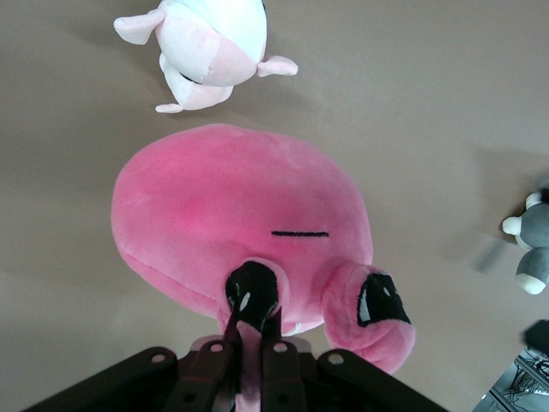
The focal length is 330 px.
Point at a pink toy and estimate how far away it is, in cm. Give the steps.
Location: (221, 206)
Edges: (141, 151), (414, 343)
Size in the image = sqrt((414 - 141)^2 + (343 - 151)^2) = 334 px
Actual size: about 18.3 cm
Distance from the camera = focal length * actual size / size in the image = 330 * 18.3 / 334 = 18.1 cm
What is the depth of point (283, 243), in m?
0.180
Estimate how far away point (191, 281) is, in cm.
18.2
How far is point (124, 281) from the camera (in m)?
0.521
